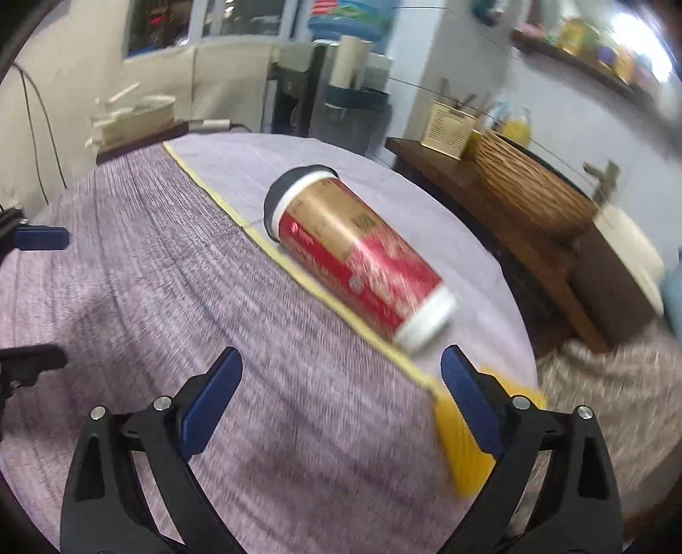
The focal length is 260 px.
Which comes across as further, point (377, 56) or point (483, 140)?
point (377, 56)

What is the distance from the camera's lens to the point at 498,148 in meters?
0.443

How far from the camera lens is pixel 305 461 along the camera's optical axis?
0.139 metres

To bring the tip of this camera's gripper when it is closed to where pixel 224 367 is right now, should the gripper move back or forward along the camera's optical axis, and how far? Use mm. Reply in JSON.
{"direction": "back", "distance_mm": 38}

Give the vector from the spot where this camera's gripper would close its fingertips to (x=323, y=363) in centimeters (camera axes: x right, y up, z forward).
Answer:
(-1.5, -3.0, 6.2)

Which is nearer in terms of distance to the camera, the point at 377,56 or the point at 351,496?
the point at 351,496

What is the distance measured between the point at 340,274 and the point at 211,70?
3.392ft

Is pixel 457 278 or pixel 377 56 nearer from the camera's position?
pixel 457 278

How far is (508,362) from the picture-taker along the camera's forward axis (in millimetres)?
222

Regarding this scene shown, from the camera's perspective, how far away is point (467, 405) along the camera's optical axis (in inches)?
3.18

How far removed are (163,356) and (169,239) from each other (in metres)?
0.134

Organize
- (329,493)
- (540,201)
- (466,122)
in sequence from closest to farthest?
(329,493)
(540,201)
(466,122)

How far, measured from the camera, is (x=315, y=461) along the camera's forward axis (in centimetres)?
14.0

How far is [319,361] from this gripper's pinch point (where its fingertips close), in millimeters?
71

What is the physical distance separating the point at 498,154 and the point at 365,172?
309 mm

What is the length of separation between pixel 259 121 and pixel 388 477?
118.2 cm

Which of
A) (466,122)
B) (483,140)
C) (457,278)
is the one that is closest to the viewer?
(457,278)

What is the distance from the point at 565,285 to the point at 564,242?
148mm

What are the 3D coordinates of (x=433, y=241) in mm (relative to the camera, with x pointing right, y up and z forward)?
(119, 44, 326)

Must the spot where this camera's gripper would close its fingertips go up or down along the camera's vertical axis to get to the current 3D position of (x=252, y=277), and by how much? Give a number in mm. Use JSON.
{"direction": "up", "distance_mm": 35}

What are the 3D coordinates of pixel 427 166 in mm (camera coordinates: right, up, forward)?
(217, 275, 595)

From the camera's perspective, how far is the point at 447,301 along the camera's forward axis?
180 millimetres

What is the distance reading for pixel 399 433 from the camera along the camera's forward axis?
164mm

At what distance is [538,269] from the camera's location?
15.36 inches

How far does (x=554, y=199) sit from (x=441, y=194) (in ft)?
0.909

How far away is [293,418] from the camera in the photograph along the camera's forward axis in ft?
0.519

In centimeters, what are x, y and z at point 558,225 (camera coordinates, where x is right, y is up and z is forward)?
(45.7, 10.7, 40.5)
